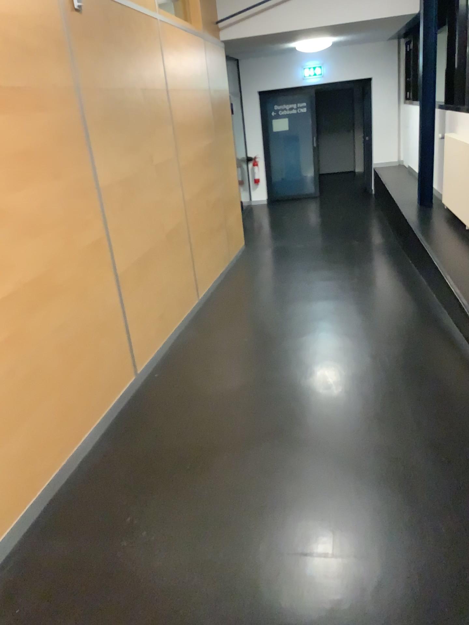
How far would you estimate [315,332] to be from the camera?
3814 mm

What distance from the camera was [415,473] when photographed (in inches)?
84.2

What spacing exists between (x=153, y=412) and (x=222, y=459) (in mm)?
642

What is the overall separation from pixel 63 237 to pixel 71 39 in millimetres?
985

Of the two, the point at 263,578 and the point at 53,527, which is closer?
the point at 263,578

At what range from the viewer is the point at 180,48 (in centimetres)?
462

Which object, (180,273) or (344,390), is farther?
(180,273)

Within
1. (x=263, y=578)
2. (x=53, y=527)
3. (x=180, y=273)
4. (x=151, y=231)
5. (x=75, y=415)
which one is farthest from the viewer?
(x=180, y=273)

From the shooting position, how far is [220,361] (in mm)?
3496

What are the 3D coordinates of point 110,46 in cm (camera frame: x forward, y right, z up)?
(304, -72, 150)

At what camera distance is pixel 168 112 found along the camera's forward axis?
4.09 meters

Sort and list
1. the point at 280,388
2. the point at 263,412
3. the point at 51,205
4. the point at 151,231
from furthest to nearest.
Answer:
the point at 151,231
the point at 280,388
the point at 263,412
the point at 51,205

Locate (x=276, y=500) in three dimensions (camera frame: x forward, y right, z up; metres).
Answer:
(2.05, 0.17, -0.76)

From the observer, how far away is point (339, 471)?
2.20 meters

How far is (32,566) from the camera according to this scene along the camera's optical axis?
1837 millimetres

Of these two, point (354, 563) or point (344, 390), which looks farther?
point (344, 390)

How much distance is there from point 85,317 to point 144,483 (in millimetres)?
851

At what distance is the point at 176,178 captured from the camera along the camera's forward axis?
4.22m

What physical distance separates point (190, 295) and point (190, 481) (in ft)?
8.26

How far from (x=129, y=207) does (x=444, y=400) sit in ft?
6.92

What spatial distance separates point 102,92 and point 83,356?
147 centimetres

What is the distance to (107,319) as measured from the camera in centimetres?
285

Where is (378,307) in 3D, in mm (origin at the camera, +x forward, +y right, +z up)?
(4215, 1169, -16)
